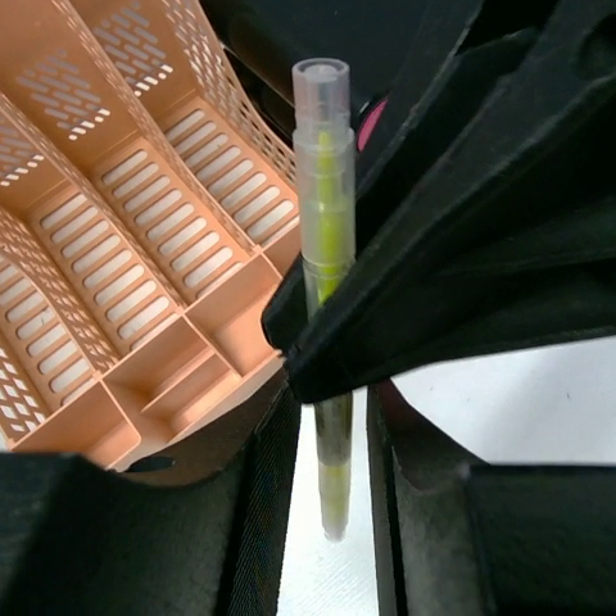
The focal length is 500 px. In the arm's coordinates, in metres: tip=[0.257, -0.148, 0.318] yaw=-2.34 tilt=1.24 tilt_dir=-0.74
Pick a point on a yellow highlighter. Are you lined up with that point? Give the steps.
Yellow highlighter: pixel (324, 135)
Spot straight below the gripper: (332, 370)
Gap right in the picture ≈ 0.008 m
Gap up in the picture ≈ 0.020 m
Picture right, in the arm's axes = (cos(yaw), sin(yaw)) = (cos(-2.34), sin(-2.34)) = (-0.696, -0.718)
Picture up, in the arm's axes = (-sin(yaw), cos(yaw)) = (0.718, -0.696)
Move = gap right × picture right + gap up × picture up = 0.008 × (-0.696, -0.718) + 0.020 × (0.718, -0.696) = (0.009, -0.020) m
Goal = tip + move = (0.257, -0.148) + (0.009, -0.020) = (0.266, -0.168) m
Length of the move = √(0.009² + (-0.020)²) = 0.022 m
Lined up (within 0.02 m)? 0.022 ≥ 0.02, so no
